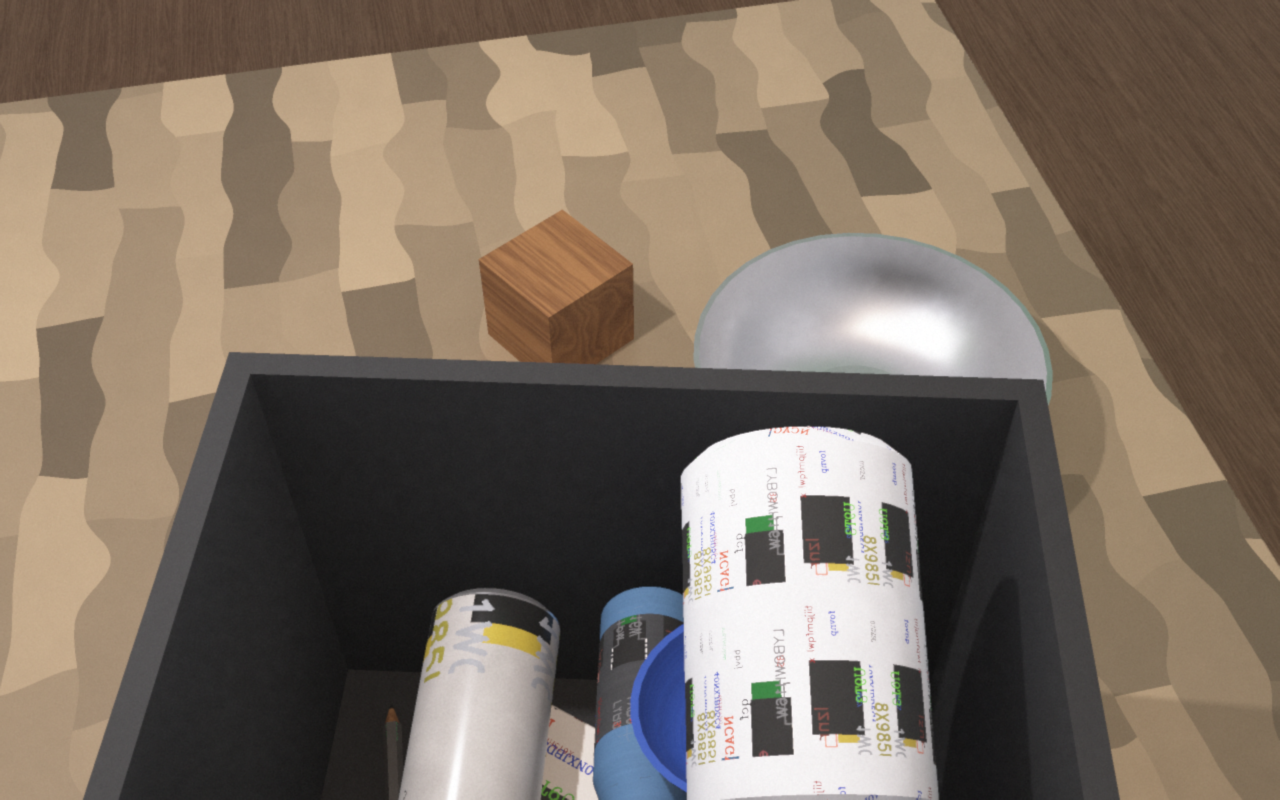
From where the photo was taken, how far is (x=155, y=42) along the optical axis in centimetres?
250.6

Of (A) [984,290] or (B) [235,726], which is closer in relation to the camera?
(B) [235,726]

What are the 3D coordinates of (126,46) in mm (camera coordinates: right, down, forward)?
(-923, -635, 2499)

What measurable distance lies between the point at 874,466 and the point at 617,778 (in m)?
0.163

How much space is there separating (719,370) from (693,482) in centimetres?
6.3

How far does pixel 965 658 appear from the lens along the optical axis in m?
0.577

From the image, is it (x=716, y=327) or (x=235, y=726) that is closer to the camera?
(x=235, y=726)

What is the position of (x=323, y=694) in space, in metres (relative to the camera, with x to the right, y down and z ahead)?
(-0.143, 0.133, 0.630)

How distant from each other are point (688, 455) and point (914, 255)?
31.3 cm

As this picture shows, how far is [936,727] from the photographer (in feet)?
2.089

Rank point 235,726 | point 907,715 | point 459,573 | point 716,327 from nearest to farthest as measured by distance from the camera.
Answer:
point 907,715 < point 235,726 < point 459,573 < point 716,327

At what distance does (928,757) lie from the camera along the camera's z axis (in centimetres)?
42.4

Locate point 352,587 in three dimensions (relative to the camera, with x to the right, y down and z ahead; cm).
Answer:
(-12.8, 8.3, 61.8)

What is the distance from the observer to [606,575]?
60.0 centimetres

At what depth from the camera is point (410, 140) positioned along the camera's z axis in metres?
0.940

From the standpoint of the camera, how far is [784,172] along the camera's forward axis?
36.07 inches

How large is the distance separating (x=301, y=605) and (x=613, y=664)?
138 mm

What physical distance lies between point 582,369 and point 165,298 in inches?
16.94

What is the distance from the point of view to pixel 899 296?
2.641ft

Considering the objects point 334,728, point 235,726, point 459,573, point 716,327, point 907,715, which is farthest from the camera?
point 716,327

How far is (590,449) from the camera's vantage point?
0.534 metres

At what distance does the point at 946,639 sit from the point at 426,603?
23.3cm

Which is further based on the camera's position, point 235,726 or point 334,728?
point 334,728
